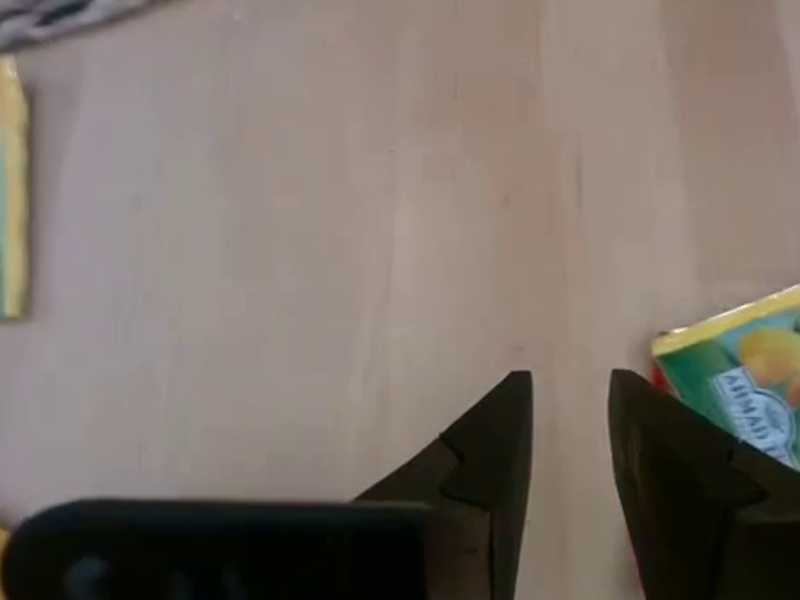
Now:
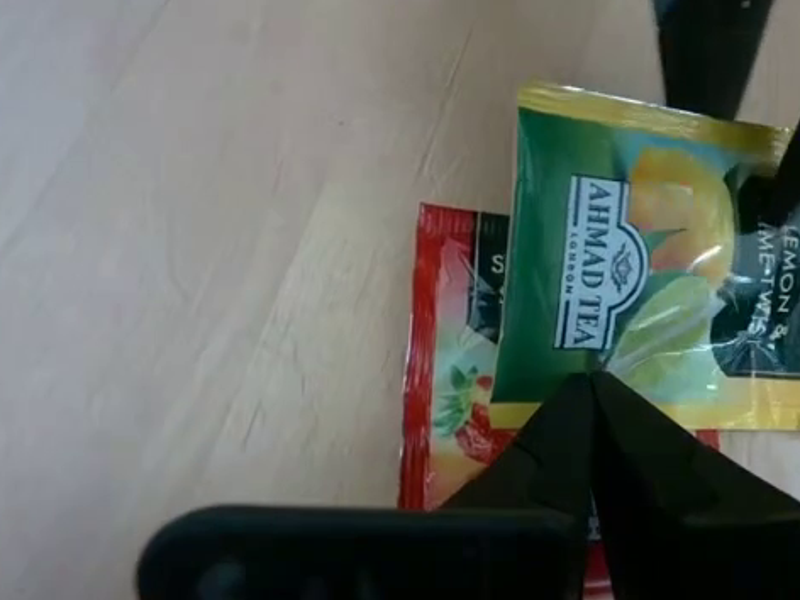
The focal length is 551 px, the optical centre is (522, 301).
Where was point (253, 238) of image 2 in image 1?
[362, 307]
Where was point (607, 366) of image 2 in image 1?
moved
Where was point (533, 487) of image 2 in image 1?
on the gripper
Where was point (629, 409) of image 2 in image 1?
on the gripper
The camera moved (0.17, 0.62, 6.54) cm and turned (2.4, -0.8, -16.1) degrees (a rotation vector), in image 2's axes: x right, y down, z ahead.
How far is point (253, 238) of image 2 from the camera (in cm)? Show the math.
In image 1: (362, 307)
Lens distortion: small
Without the rotation = (362, 307) rotated by (-2.4, 0.8, 16.1) degrees = (372, 286)
Shift in x = 372 - 253 = 119 px
Pixels from centre = 372 - 522 = -150 px
Depth = (focal length * move right - pixels from centre * move ahead) / shift = (551 * 0.17 - (-150) * 6.54) / 119 = (93.67 - (-981)) / 119 = 1074.67 / 119 = 9.0 cm
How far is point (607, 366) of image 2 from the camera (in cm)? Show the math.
In image 1: it moved, so can't triangulate
Estimated depth: about 9.4 cm
